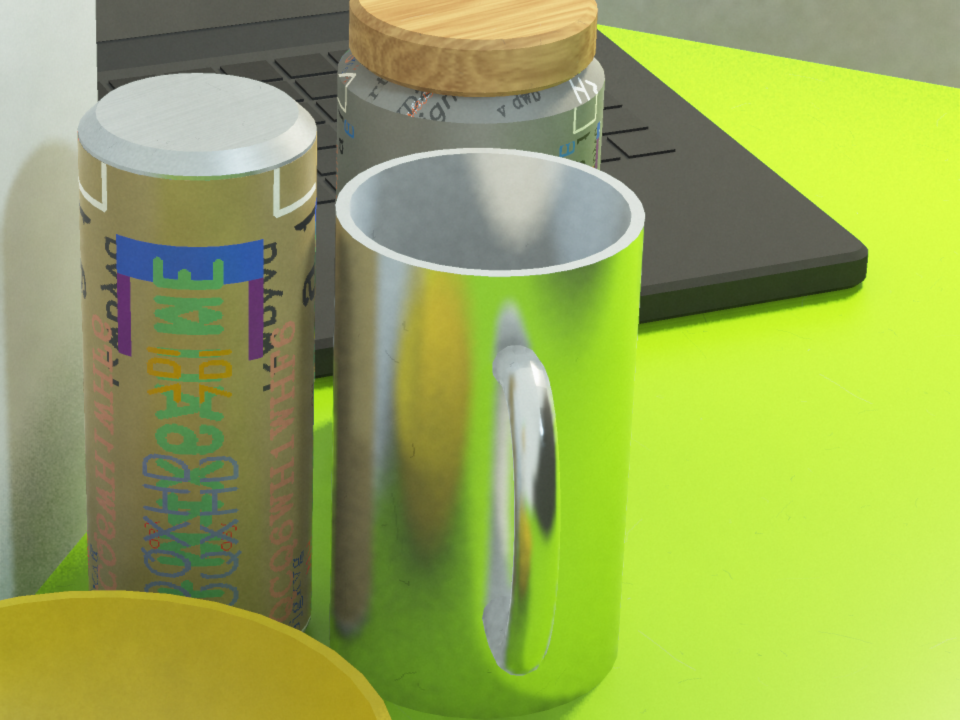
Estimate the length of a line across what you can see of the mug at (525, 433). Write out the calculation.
True size ≈ 6.8 cm
Edge pixels: (332, 431), (630, 435)
Size in the image = √((630 - 332)² + (435 - 431)²) = 298 px
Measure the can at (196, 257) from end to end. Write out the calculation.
True size ≈ 12.0 cm
Edge pixels: (196, 598), (197, 73)
Size in the image = √((197 - 196)² + (598 - 73)²) = 525 px
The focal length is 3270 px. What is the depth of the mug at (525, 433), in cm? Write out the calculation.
Depth = focal length · true size / size in the image = 3270 · 6.8 / 298 = 74.6 cm
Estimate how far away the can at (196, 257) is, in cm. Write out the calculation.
Depth = focal length · true size / size in the image = 3270 · 12.0 / 525 = 74.7 cm
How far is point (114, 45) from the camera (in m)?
1.068
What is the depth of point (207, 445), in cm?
73.5
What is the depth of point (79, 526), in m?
0.820
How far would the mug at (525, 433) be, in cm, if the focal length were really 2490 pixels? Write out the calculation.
Depth = focal length · true size / size in the image = 2490 · 6.8 / 298 = 56.8 cm
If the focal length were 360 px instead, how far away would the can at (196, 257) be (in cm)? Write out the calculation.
Depth = focal length · true size / size in the image = 360 · 12.0 / 525 = 8.2 cm
